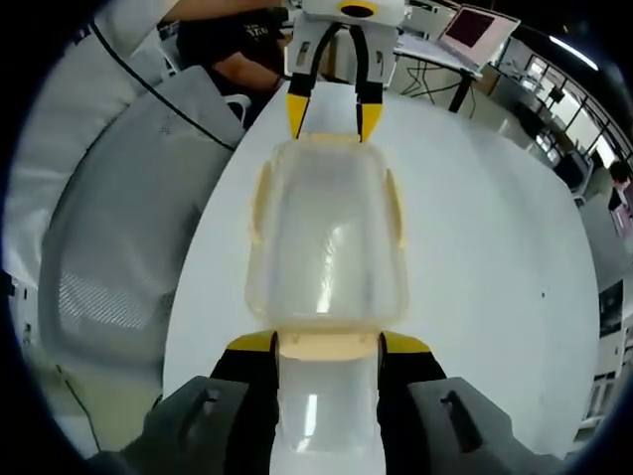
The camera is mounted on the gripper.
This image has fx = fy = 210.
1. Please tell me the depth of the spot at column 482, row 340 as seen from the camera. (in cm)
18.4
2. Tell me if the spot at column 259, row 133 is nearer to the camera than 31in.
Yes.
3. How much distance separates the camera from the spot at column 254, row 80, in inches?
22.6
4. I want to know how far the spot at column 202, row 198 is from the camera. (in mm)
289
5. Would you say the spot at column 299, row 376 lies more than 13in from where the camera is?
No.
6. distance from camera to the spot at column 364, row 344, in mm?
112
